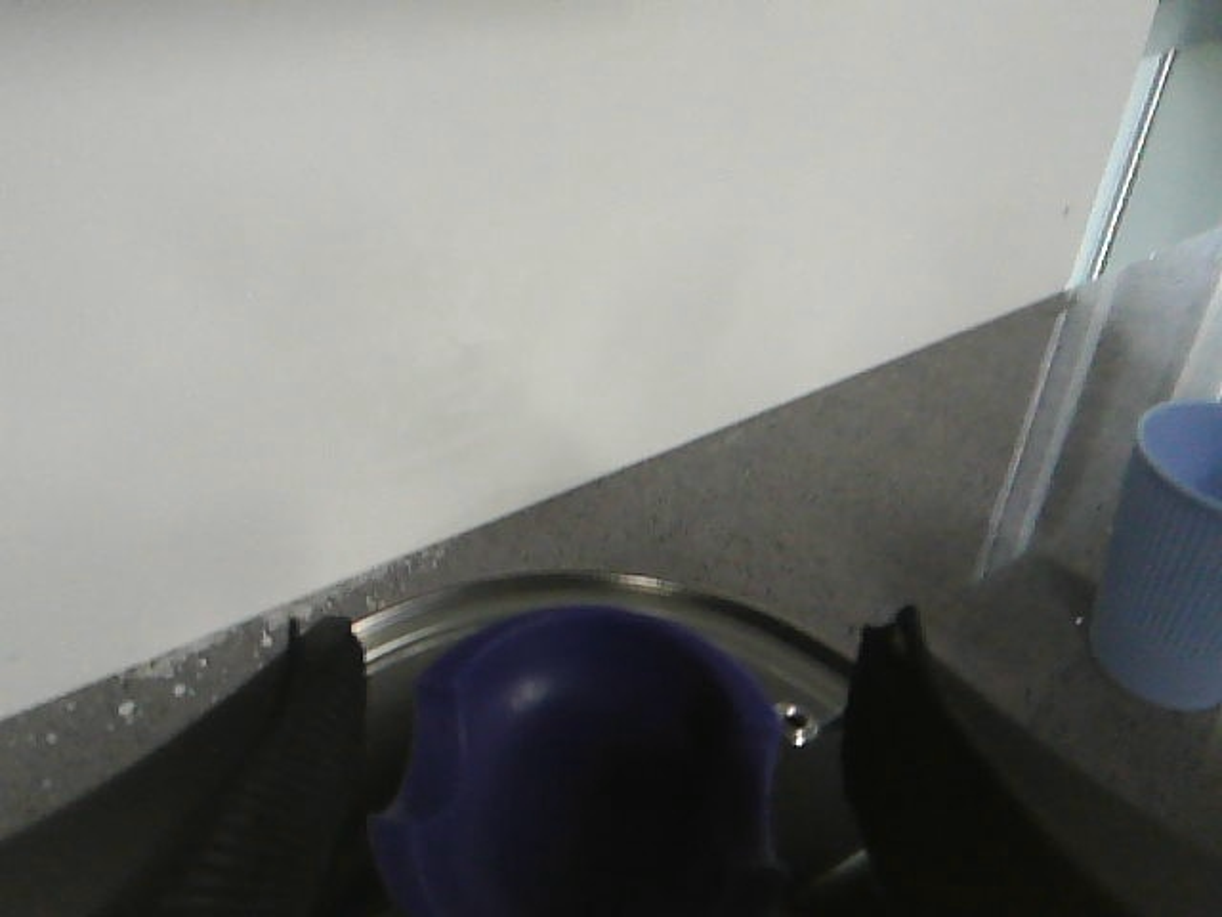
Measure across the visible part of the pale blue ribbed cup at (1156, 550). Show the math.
Real span: about 12.1 cm
Opposite edges: (1156, 407), (1156, 703)
Apparent span = 703 - 407 = 296 px
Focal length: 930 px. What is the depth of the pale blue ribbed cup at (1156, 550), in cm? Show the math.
Depth = focal length * real span / apparent span = 930 * 12.1 / 296 = 38.0 cm
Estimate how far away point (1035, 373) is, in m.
0.596
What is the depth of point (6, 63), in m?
0.270
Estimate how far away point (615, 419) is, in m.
0.492
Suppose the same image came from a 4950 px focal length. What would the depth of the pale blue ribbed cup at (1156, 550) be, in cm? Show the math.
Depth = focal length * real span / apparent span = 4950 * 12.1 / 296 = 202.3 cm
